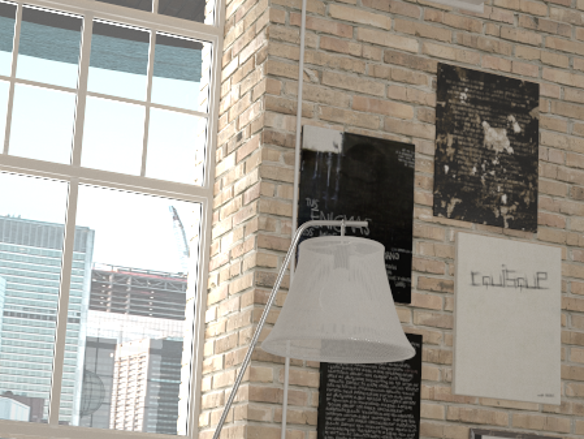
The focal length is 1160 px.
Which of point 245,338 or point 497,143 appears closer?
point 245,338

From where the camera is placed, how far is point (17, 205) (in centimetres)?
555

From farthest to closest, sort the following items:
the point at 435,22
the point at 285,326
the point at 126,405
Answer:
the point at 435,22, the point at 126,405, the point at 285,326

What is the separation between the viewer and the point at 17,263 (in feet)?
18.0

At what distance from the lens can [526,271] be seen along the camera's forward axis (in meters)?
5.75

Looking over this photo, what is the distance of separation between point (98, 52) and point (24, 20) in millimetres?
399

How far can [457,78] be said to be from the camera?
5866 mm

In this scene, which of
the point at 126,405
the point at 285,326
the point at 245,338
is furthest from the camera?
the point at 126,405

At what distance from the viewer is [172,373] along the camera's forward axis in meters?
5.67

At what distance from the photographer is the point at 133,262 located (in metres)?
5.72

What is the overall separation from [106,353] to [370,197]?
147 cm

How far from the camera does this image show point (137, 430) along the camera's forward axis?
218 inches

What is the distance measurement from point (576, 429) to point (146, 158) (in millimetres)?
2510

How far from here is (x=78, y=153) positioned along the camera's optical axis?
225 inches

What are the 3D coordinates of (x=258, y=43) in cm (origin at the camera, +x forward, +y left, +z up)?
(562, 16, 83)

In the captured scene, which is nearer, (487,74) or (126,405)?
(126,405)

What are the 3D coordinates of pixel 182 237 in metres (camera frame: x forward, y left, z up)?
(5.86, 0.55, -0.09)

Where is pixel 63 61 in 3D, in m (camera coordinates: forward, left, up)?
(5.81, 1.15, 0.79)

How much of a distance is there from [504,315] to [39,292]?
2236 millimetres

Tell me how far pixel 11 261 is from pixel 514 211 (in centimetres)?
247

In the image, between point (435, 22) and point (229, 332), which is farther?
point (435, 22)

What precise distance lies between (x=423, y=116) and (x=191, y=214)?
49.0 inches

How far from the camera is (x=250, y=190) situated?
5.42m
